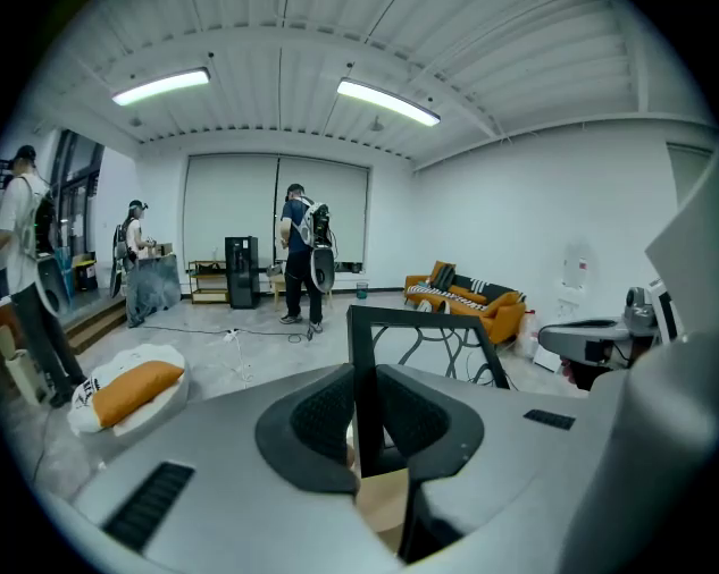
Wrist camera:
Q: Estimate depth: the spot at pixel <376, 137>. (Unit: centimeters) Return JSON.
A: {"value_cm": 250.9}
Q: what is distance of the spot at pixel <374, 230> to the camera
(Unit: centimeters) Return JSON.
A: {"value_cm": 346.6}
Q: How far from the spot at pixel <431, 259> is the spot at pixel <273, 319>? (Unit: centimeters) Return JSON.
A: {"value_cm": 304.5}
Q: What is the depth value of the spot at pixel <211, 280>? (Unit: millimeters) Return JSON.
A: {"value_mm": 2523}
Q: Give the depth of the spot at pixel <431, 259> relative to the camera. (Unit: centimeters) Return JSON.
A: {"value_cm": 332.2}
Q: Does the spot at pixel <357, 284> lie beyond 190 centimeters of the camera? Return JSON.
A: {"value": true}
